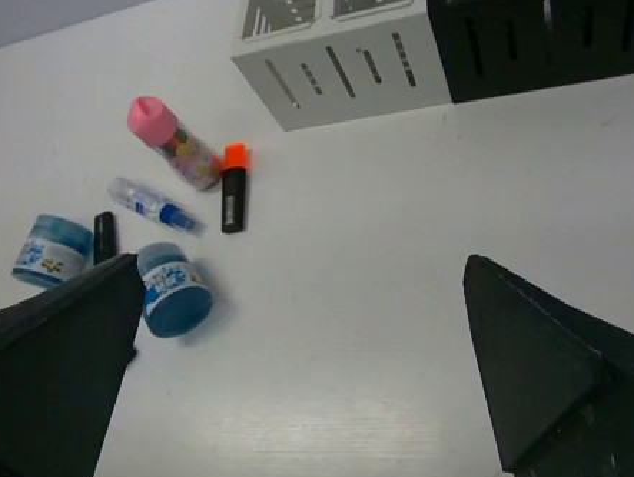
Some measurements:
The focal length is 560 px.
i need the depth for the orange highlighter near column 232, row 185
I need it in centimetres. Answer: 60.1 centimetres.
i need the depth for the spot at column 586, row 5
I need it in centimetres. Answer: 43.1 centimetres.
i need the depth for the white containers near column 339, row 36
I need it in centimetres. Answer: 48.4 centimetres.
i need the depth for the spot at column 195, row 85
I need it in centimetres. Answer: 71.5 centimetres.
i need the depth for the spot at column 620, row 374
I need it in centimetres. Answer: 7.5 centimetres.
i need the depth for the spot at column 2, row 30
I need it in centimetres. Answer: 91.5 centimetres.
